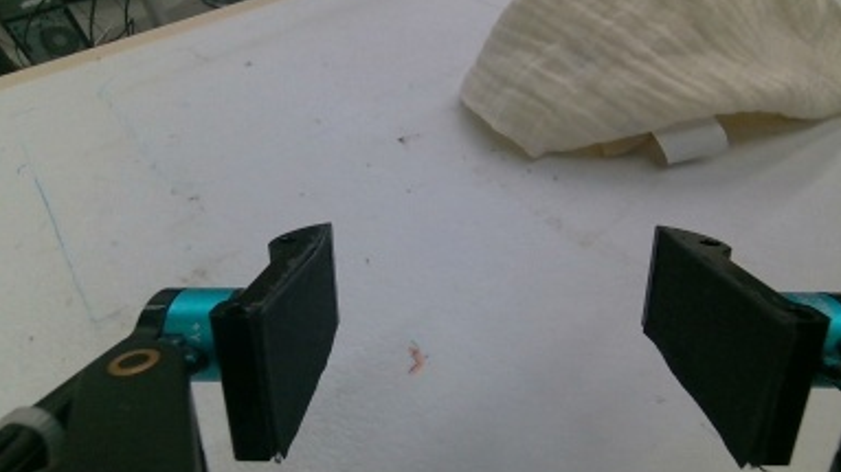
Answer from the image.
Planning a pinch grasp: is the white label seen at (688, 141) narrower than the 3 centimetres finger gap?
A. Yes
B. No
A
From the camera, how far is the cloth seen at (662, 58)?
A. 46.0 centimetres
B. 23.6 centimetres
B
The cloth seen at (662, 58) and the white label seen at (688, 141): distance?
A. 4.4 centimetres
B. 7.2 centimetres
A
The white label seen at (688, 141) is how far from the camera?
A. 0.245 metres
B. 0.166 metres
A
